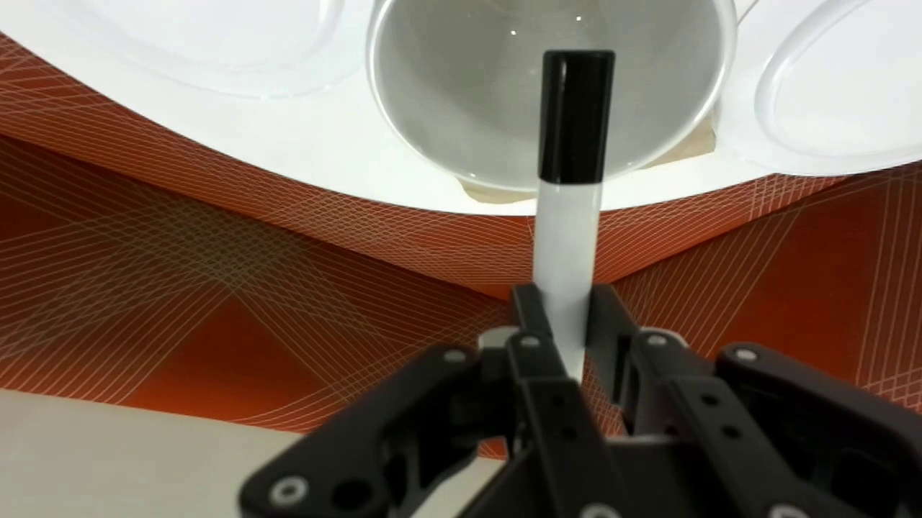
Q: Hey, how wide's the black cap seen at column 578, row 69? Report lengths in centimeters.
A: around 1.7 cm
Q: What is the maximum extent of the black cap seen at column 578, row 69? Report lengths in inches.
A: around 1.3 in
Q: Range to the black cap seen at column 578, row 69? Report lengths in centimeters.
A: around 13.2 cm
